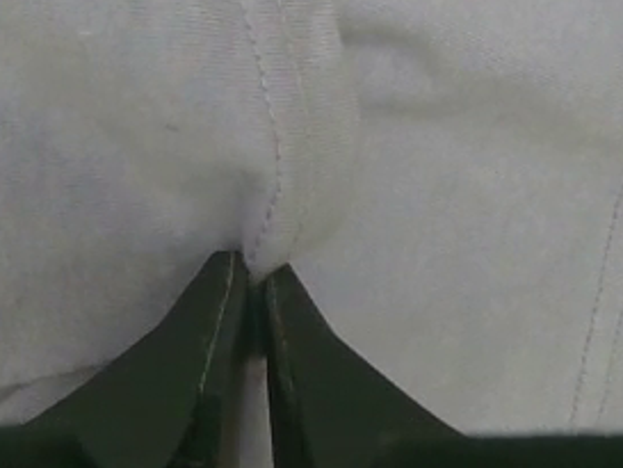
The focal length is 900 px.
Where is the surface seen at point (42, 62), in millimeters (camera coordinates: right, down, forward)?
(-42, -26, 135)

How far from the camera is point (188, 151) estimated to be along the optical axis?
146 mm

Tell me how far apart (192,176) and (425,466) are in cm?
11.3

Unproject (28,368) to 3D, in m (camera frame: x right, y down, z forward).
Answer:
(-0.048, 0.023, 0.152)

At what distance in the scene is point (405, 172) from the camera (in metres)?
0.17

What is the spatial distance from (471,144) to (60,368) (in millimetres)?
86

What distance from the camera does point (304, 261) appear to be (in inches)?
6.64

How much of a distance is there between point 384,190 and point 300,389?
3.26 inches

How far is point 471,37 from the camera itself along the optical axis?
0.16 metres

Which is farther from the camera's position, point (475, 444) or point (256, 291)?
point (256, 291)

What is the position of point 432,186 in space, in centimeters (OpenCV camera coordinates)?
(2.3, -0.9, 17.3)

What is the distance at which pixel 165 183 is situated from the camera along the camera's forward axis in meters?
0.15

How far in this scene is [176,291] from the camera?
0.15 metres

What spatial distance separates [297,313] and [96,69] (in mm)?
52

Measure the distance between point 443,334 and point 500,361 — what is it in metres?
0.02

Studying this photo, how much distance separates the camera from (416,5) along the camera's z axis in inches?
6.10

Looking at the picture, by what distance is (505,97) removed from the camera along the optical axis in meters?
0.17

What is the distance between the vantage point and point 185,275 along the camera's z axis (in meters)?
0.15

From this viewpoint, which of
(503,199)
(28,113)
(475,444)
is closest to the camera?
(475,444)

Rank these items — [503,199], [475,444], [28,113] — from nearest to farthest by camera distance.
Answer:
[475,444] < [28,113] < [503,199]

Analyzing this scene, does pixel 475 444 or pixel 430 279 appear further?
pixel 430 279

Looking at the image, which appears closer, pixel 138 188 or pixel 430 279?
pixel 138 188

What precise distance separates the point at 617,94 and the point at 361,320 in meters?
0.07
